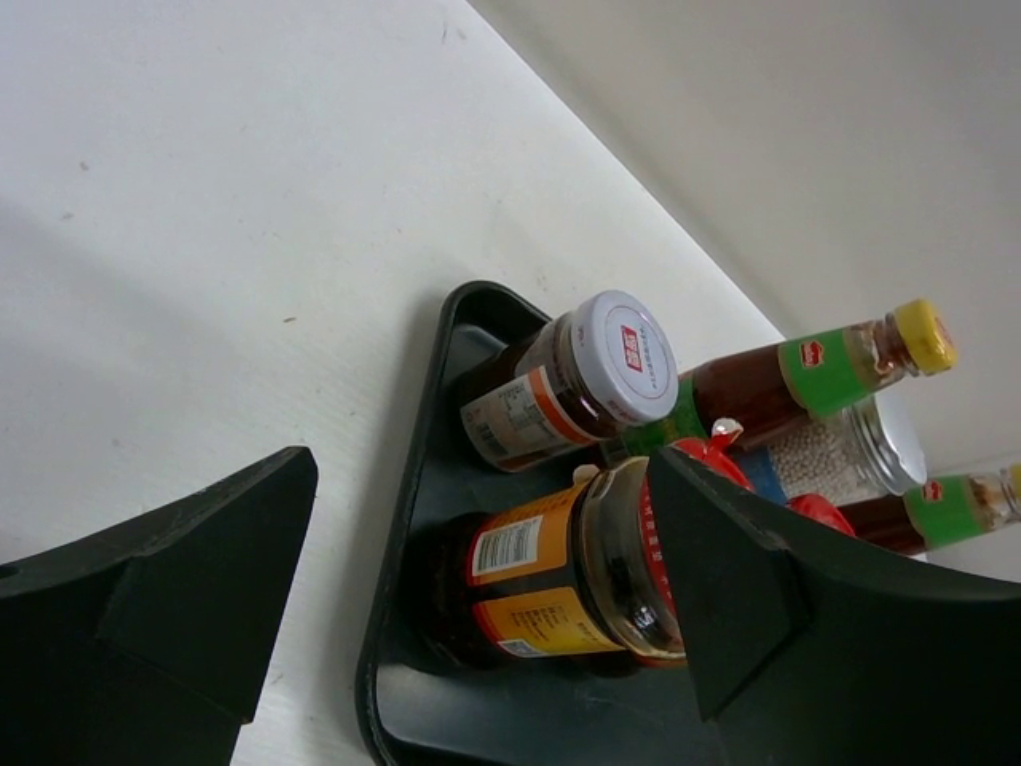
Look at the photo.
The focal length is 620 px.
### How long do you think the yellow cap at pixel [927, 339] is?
Roughly 1.2 inches

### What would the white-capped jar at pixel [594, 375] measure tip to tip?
Roughly 4.2 inches

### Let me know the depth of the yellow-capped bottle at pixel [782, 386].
Roughly 11.6 inches

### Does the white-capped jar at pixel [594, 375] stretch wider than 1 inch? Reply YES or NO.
YES

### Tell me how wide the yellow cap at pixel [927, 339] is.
Roughly 0.7 inches

